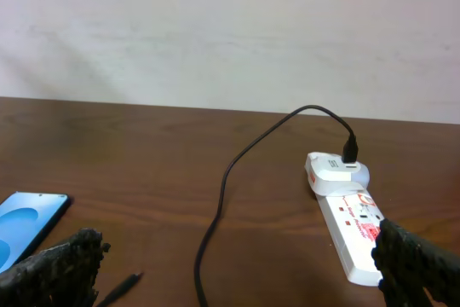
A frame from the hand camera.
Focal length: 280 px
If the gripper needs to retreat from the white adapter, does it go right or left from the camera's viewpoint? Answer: left
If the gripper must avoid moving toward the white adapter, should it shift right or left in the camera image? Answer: left
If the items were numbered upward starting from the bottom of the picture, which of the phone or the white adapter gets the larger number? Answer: the white adapter
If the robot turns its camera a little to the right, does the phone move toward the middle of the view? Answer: no
